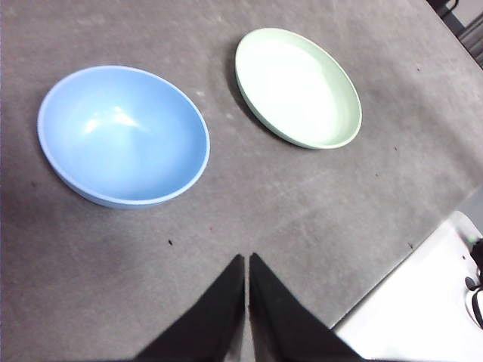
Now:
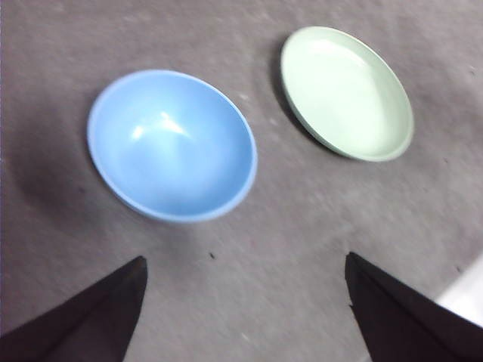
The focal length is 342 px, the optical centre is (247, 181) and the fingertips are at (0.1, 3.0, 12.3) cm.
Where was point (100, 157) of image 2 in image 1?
[50, 149]
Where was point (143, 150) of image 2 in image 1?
[95, 142]
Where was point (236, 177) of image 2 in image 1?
[191, 164]
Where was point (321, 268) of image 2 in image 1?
[280, 249]
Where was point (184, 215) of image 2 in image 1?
[138, 200]
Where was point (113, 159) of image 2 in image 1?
[64, 151]
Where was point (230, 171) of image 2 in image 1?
[186, 160]
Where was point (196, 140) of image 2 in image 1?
[149, 132]
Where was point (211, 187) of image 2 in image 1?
[166, 176]
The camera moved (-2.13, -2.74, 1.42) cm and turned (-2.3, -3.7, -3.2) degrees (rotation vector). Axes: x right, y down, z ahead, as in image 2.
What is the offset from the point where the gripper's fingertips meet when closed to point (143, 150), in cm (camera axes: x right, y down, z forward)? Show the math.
In image 1: (95, 142)
Lens distortion: small
With the camera's turn undone = (95, 142) rotated by (2.3, 3.7, 3.2) degrees = (123, 122)
Parallax in y = 122 - 150 = -28 px
Pixels from centre = 122 - 181 = -59 px
Depth = (focal length · move down - pixels from centre · move ahead) / parallax = (342 · (-2.74) - (-59) · 1.42) / (-28) = (-937.08 - (-83.78)) / (-28) = -853.3 / (-28) = 30.5 cm
Right of the camera = (x - centre x) · depth / focal length = (143 - 247) · 30.5 / 342 = -9.3 cm
Down from the camera = (y - centre y) · depth / focal length = (150 - 181) · 30.5 / 342 = -2.8 cm
From the fingertips = (right, down, depth) - fingertips = (-9.3, -2.8, 30.5) - (0.1, 3.0, 12.3) = (-9.4, -5.8, 18.2) cm
Is that point where the fingertips would close? no
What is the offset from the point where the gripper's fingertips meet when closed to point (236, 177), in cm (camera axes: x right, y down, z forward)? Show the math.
In image 1: (191, 164)
Lens distortion: small
With the camera's turn undone = (191, 164) rotated by (2.3, 3.7, 3.2) degrees = (215, 148)
Parallax in y = 148 - 177 = -29 px
Pixels from centre = 148 - 181 = -33 px
Depth = (focal length · move down - pixels from centre · move ahead) / parallax = (342 · (-2.74) - (-33) · 1.42) / (-29) = (-937.08 - (-46.86)) / (-29) = -890.22 / (-29) = 30.7 cm
Right of the camera = (x - centre x) · depth / focal length = (236 - 247) · 30.7 / 342 = -1.0 cm
Down from the camera = (y - centre y) · depth / focal length = (177 - 181) · 30.7 / 342 = -0.4 cm
From the fingertips = (right, down, depth) - fingertips = (-1.0, -0.4, 30.7) - (0.1, 3.0, 12.3) = (-1.1, -3.4, 18.4) cm
Is that point where the fingertips would close? no
